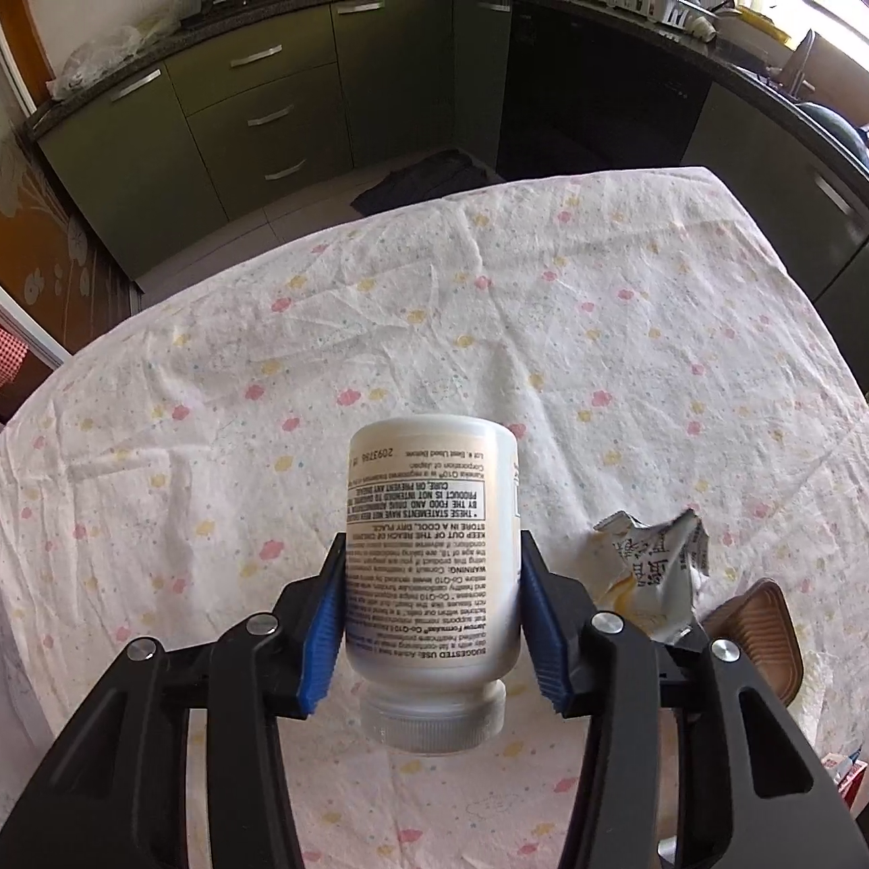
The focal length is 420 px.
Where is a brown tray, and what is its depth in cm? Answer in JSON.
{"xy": [755, 619], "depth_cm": 12.4}
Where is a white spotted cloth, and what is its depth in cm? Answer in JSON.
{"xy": [620, 318], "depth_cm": 20.7}
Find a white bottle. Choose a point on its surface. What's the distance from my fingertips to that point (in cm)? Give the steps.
Where the fingertips would meet: pixel (426, 553), depth ≈ 13.1 cm
White bottle: pixel (432, 531), depth ≈ 9.1 cm
Forward = object depth - fingertip depth = 9.1 - 13.1 = -4.0 cm
Right of the fingertips ≈ 0.1 cm
Down from the fingertips ≈ -1.6 cm
Straight-line distance = √(forward² + right² + down²) = √((-4.0)² + 0.1² + (-1.6)²) = 4.3 cm
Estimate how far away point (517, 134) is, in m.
0.995
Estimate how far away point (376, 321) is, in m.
0.198
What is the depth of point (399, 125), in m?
1.124
